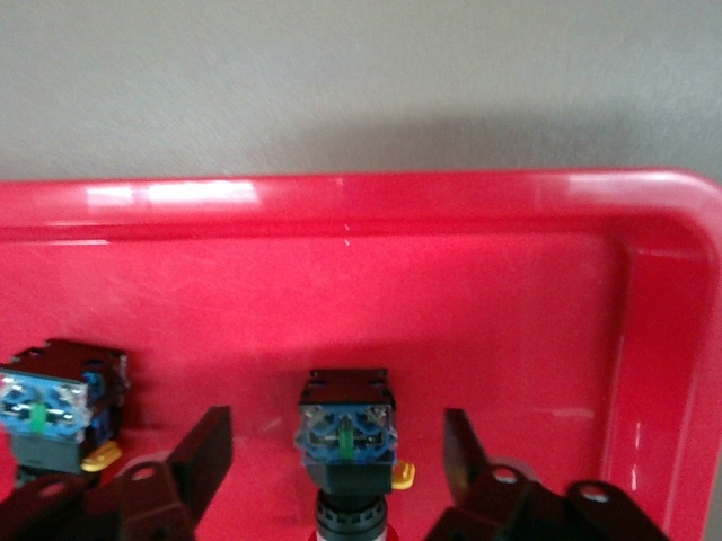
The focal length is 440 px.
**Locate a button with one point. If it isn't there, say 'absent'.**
column 345, row 423

